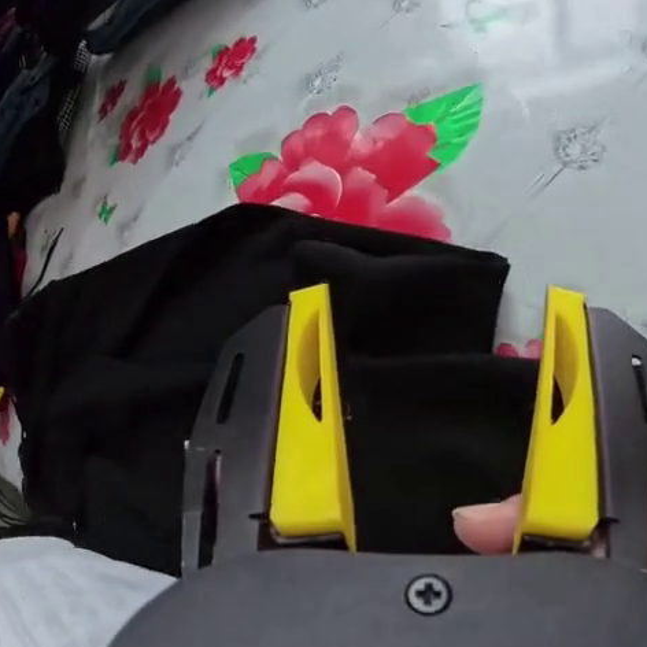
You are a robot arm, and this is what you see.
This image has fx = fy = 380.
Quick one: depth of the point at <315, 115>?
a) 20.2 cm
b) 13.1 cm
c) 31.1 cm
Answer:
c
Quick one: depth of the point at <339, 93>?
a) 12.0 cm
b) 18.9 cm
c) 30.0 cm
d) 47.5 cm
Answer:
c
Quick one: depth of the point at <300, 137>?
a) 19.7 cm
b) 81.5 cm
c) 31.7 cm
d) 50.8 cm
Answer:
c
Quick one: depth of the point at <284, 115>?
a) 3.7 cm
b) 33.1 cm
c) 15.9 cm
d) 7.7 cm
Answer:
b
